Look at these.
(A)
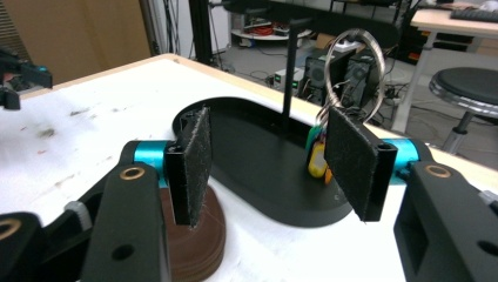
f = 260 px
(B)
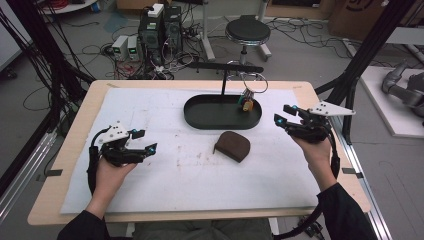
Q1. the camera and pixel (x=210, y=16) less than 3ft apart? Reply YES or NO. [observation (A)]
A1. NO

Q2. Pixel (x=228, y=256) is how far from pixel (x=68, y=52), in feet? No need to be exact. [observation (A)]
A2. In the real scene, pixel (x=68, y=52) and pixel (x=228, y=256) are separated by 6ft, point to point.

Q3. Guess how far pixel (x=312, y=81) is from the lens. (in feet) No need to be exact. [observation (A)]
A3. Pixel (x=312, y=81) has a depth from the camera of 5ft.

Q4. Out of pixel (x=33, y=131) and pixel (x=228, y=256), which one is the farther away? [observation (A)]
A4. Between pixel (x=228, y=256) and pixel (x=33, y=131), the one that lies farther from the camera is pixel (x=33, y=131).

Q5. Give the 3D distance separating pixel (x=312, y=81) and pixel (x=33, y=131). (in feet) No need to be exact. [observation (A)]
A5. The distance separating pixel (x=312, y=81) and pixel (x=33, y=131) is roughly 5ft.

